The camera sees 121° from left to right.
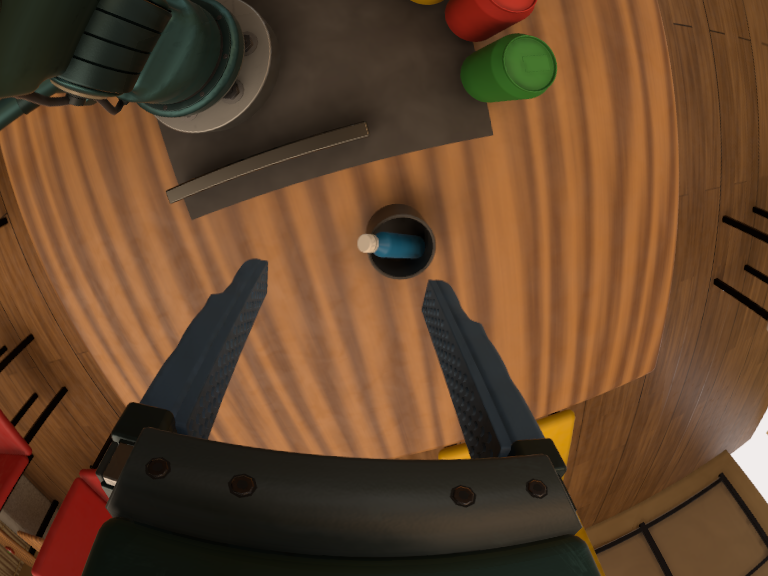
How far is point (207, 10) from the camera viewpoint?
0.213 metres

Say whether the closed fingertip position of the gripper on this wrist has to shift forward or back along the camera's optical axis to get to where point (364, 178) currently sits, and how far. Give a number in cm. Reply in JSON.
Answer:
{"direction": "forward", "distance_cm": 22.1}

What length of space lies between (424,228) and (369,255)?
0.271ft

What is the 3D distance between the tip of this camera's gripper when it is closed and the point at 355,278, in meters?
0.273

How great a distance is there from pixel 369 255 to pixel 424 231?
82 millimetres

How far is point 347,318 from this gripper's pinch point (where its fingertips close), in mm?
300

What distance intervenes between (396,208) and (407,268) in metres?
0.069

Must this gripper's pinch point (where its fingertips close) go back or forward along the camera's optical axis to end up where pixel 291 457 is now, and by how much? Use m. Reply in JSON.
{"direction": "back", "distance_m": 0.110}

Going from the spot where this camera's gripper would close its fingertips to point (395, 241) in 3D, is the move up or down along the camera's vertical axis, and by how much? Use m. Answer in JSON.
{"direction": "up", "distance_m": 0.046}

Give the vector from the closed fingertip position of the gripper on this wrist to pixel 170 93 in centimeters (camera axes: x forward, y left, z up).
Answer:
(4.0, 13.8, 14.0)

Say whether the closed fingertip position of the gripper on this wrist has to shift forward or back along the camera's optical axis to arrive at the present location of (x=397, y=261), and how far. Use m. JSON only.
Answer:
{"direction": "forward", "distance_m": 0.262}

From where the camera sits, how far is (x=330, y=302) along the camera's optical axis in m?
0.451

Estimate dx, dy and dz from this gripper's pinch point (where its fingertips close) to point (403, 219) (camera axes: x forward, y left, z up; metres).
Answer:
(0.242, -0.039, 0.077)

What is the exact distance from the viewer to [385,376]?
509mm

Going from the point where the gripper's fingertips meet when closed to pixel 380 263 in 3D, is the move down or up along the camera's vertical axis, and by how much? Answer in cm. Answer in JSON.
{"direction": "up", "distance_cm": 2.6}

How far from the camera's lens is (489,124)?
1.215 feet

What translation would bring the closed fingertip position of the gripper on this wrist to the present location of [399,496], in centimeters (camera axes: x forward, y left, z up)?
(-11.4, -2.0, -3.5)

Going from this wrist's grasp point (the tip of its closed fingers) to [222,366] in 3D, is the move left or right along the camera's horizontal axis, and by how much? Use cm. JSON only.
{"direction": "left", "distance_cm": 3.0}

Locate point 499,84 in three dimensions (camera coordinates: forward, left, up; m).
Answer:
(0.260, -0.096, 0.169)

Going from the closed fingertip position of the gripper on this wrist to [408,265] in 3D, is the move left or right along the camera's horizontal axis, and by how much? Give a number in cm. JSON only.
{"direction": "right", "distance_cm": 4.5}
